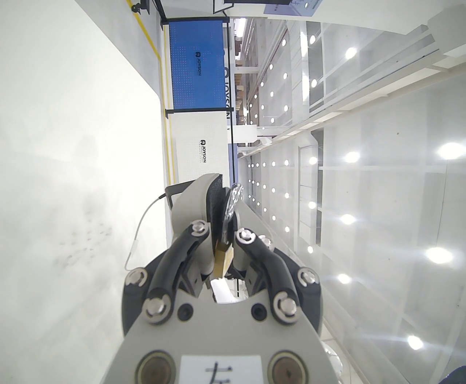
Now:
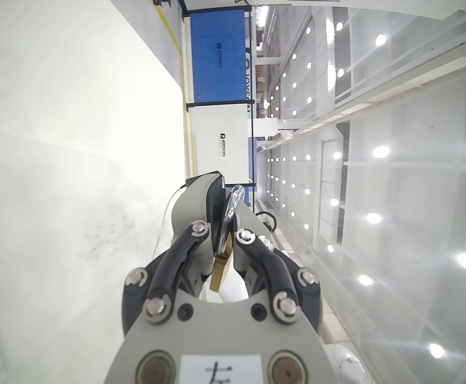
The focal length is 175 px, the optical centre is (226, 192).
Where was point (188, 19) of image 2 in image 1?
[166, 26]
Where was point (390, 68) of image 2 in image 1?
[359, 79]
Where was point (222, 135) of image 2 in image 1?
[203, 141]
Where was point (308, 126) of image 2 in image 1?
[286, 133]
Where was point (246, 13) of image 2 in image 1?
[224, 23]
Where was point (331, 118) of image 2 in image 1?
[307, 125]
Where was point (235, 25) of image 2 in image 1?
[213, 34]
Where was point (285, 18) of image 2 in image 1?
[262, 30]
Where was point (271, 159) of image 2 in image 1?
[251, 165]
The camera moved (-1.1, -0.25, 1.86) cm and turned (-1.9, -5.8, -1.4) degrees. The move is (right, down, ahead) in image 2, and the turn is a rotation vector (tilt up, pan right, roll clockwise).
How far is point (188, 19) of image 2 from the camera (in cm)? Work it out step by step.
Match in image 1: (166, 26)
Lens distortion: too large to triangulate
Depth ~ 260.8 cm
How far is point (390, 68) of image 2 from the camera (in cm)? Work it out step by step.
Match in image 1: (359, 79)
Lens distortion: too large to triangulate
Depth ~ 498.8 cm
